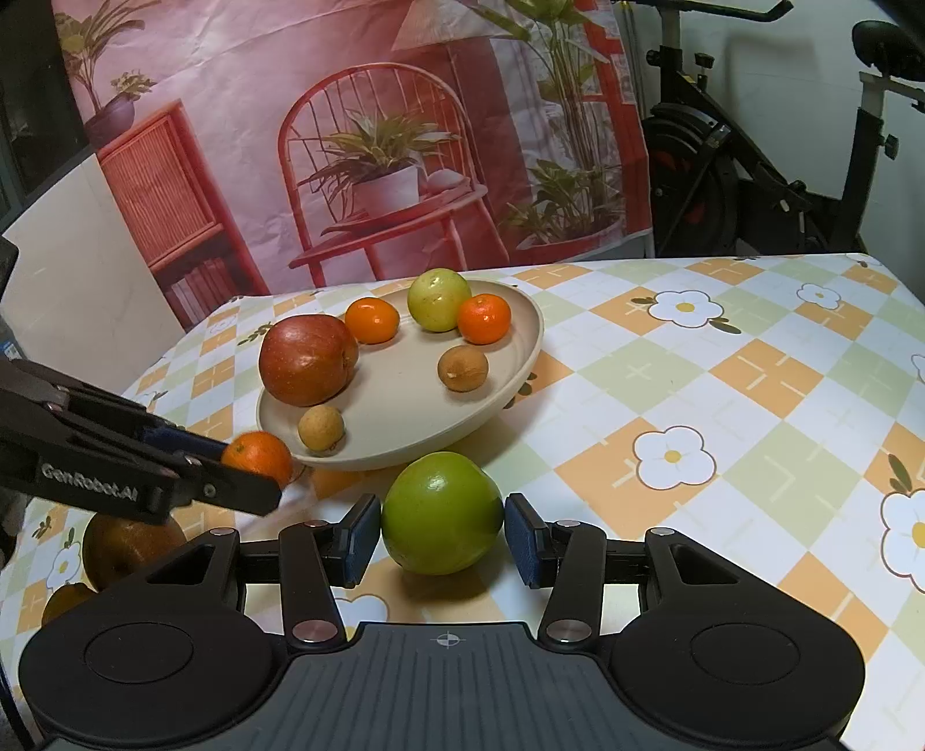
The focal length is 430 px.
Q: If the photo were read like a map with north at the top, which of the green fruit at pixel [441, 509] or the red apple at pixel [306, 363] would be further south?
(A) the green fruit
(B) the red apple
A: A
Q: Would an on-camera flash light the red apple more strongly than the green fruit at pixel [441, 509]?
(A) yes
(B) no
A: B
Q: Would a left-to-right scan of this photo reach the orange at pixel [483, 322] before the red apple?
(A) yes
(B) no
A: B
Q: In the picture, if the orange at pixel [483, 322] slid a little to the left, would the sideways gap between the orange at pixel [483, 322] and the red apple widen?
(A) yes
(B) no
A: B
Q: Flicking between left and right images of a stereo camera here, which would appear to jump more: the green fruit at pixel [441, 509] or the red apple?
(A) the red apple
(B) the green fruit
A: B
